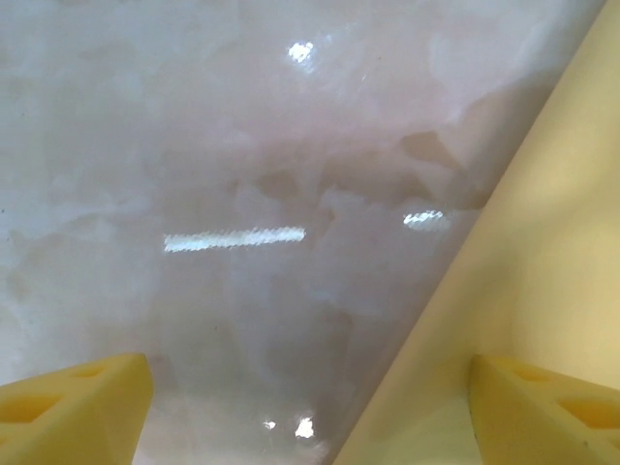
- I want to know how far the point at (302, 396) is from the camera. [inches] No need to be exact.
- 4 in.
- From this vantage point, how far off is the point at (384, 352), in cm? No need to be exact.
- 10 cm.
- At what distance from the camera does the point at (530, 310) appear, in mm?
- 90 mm.
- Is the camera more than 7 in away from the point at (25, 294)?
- No.
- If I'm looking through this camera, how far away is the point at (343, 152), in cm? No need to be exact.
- 9 cm.
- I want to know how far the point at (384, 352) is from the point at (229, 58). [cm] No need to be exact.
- 8 cm.
